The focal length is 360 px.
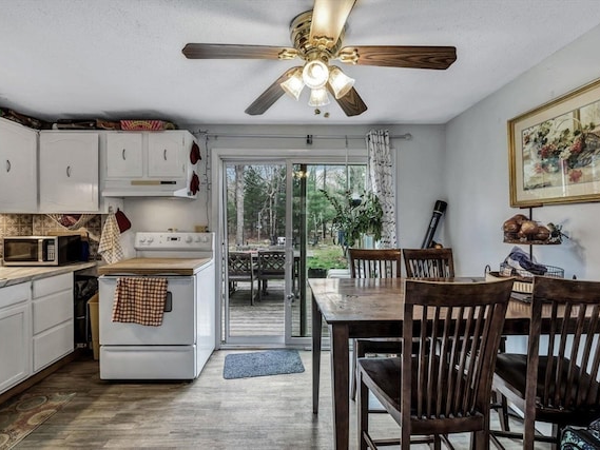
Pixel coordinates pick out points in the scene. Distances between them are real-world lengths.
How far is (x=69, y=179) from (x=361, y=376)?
10.2ft

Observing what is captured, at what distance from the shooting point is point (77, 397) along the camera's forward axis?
2.76 metres

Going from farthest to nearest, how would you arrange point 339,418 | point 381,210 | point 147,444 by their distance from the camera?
point 381,210, point 147,444, point 339,418

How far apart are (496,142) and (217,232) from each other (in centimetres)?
263

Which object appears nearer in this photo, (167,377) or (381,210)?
(167,377)

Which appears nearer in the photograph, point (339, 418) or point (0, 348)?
point (339, 418)

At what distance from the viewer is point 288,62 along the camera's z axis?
230 cm

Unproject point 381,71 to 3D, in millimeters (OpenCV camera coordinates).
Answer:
(541, -1021, 2388)

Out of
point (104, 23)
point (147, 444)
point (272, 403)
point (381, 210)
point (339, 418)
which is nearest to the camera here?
point (339, 418)

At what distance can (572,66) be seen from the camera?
199cm

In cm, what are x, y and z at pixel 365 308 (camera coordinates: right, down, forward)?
(31, 39, 170)

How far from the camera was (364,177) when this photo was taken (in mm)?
3824

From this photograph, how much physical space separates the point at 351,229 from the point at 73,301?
2.64 metres

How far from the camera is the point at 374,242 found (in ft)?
12.4

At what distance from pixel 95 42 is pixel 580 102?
2.65m

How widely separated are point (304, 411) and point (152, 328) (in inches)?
53.2

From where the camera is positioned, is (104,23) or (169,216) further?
(169,216)

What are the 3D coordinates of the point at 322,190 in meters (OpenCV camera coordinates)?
(0.23, -0.36, 3.75)

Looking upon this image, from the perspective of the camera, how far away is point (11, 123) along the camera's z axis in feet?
10.0

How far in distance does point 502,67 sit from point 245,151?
235 centimetres

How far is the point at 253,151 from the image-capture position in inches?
146

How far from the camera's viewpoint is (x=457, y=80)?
8.35ft

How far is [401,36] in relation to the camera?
195 cm
